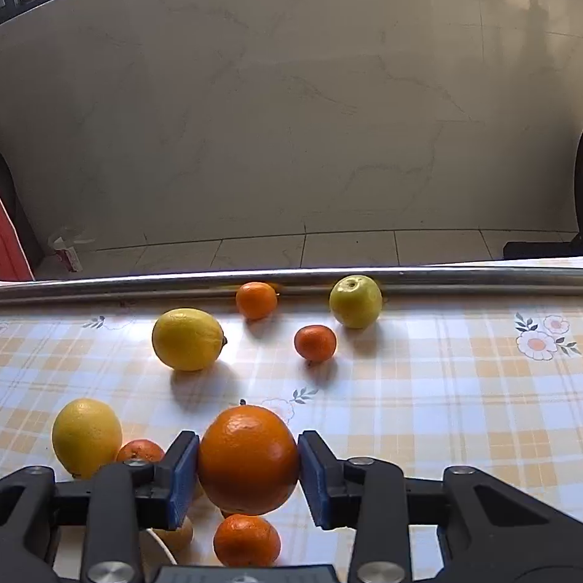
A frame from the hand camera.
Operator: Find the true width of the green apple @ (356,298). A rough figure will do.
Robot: 5 cm
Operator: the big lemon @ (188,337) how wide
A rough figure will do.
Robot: 6 cm
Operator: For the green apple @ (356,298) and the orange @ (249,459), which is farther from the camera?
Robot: The green apple
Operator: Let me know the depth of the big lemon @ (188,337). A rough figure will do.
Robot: 38 cm
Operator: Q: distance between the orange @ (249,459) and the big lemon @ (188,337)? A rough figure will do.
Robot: 26 cm
